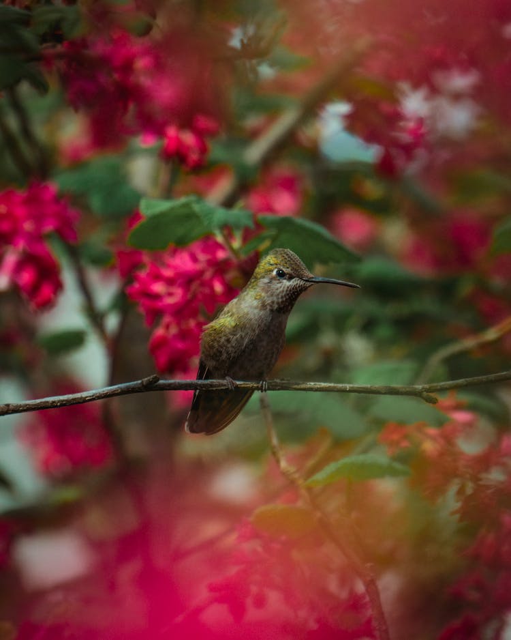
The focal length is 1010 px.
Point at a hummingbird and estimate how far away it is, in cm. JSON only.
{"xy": [249, 338], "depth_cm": 39.1}
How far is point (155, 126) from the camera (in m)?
0.45
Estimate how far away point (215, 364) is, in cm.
40.2
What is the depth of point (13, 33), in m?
0.36
